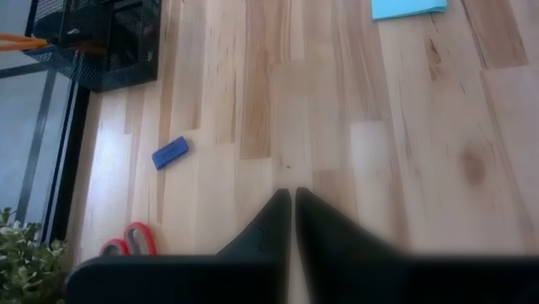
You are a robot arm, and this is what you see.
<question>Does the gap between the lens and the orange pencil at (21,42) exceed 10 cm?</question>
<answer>yes</answer>
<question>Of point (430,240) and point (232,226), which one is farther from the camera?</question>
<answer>point (232,226)</answer>
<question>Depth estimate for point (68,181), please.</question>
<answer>35.6 cm</answer>
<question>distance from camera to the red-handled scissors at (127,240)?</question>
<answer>31.5 cm</answer>
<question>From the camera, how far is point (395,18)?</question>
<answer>31.2 cm</answer>
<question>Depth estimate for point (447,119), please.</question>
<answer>27.1 cm</answer>
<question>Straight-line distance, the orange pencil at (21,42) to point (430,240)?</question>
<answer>47.0 cm</answer>
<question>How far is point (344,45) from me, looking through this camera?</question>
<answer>32.0 cm</answer>
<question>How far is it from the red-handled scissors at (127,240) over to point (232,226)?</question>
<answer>12.9 cm</answer>
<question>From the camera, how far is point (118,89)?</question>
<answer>38.8 cm</answer>
